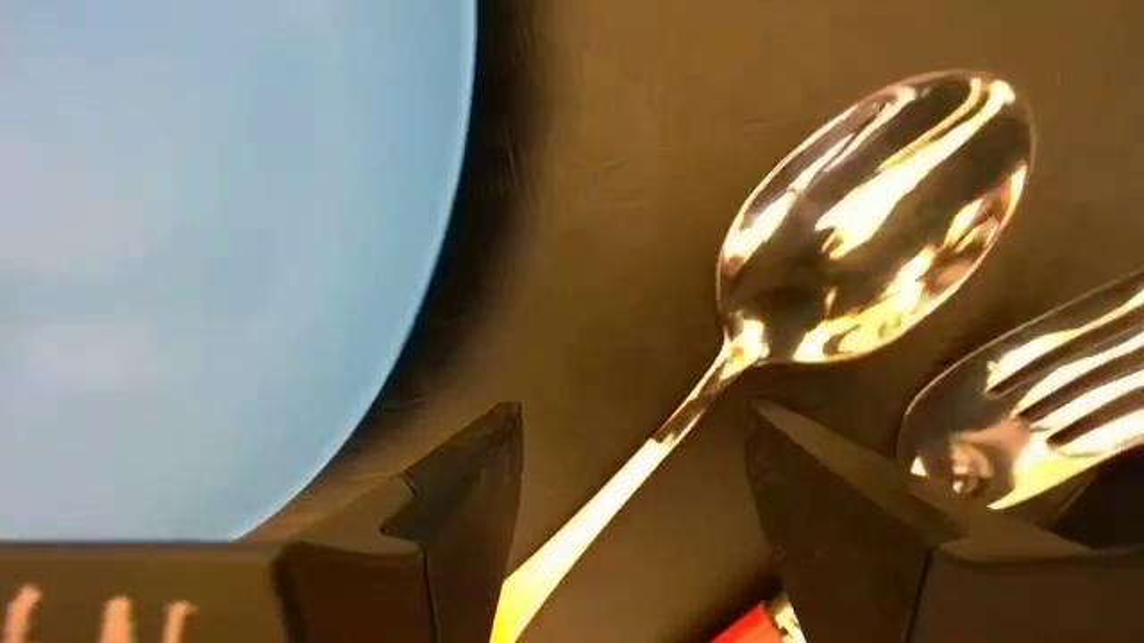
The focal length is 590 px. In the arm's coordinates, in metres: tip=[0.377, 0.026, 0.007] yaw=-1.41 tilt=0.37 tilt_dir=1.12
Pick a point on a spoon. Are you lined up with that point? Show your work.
Spoon: pixel (878, 213)
Spot straight below the gripper: (641, 416)
Offset right in the image ≈ 0.040 m
Offset up in the image ≈ 0.039 m
Image right, in the arm's axes = (cos(yaw), sin(yaw)) = (cos(-1.41), sin(-1.41)) = (0.160, -0.987)
Image up, in the arm's axes = (-sin(yaw), cos(yaw)) = (0.987, 0.160)
Move = offset right · image right + offset up · image up = 0.040 · (0.160, -0.987) + 0.039 · (0.987, 0.160) = (0.045, -0.033) m
Goal = tip + move = (0.377, 0.026) + (0.045, -0.033) = (0.422, -0.007) m
Distance to move = √(0.045² + (-0.033)²) = 0.056 m
Lined up (within 0.02 m)? 0.056 ≥ 0.02, so no
